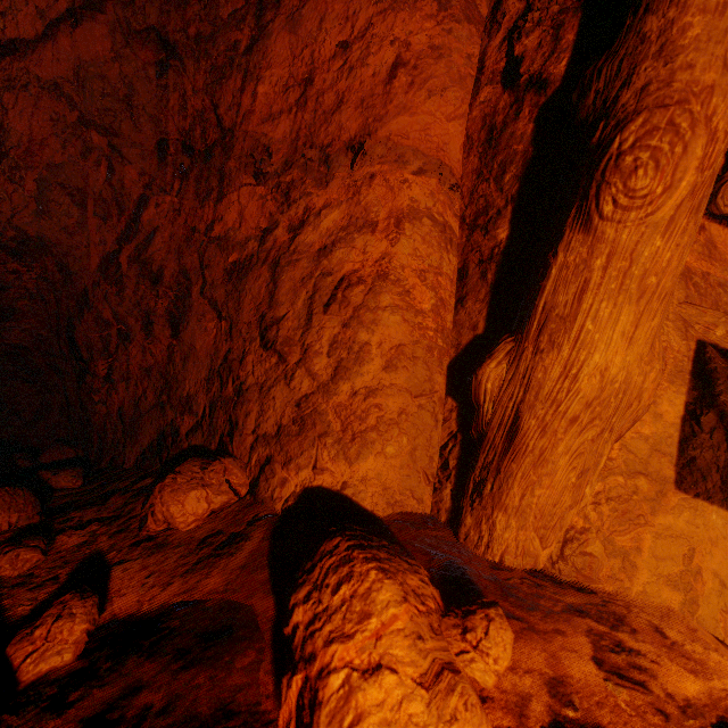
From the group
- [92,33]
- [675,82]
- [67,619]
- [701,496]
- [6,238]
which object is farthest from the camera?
[6,238]

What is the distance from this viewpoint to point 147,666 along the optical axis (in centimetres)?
78

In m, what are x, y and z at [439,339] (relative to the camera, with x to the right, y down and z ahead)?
(0.27, -0.09, 1.31)

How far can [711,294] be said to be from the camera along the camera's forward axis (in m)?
1.14

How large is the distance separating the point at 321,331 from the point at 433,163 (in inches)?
30.8

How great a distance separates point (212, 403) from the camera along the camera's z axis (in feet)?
5.43

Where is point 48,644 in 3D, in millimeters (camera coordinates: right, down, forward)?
(-740, 657, 854)

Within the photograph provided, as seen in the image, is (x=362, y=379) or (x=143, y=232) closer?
(x=362, y=379)

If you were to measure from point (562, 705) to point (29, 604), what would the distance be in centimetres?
140

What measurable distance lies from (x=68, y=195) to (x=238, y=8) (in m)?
1.45

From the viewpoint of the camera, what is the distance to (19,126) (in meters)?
2.17

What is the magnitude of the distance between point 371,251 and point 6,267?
2630 millimetres

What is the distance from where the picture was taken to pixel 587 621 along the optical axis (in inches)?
30.9

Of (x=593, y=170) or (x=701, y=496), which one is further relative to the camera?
(x=701, y=496)

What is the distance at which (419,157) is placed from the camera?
1.40 meters

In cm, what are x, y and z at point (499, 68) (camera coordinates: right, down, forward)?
(50, -109, 135)

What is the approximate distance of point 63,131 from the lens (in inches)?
83.5

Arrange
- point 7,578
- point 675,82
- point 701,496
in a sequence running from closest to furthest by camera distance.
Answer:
point 675,82 < point 701,496 < point 7,578

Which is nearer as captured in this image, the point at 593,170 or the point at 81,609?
the point at 593,170

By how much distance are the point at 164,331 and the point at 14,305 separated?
1.43m

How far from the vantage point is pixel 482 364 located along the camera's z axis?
1.04 m

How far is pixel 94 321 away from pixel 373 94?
6.50 ft

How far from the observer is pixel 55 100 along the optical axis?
2.10 meters
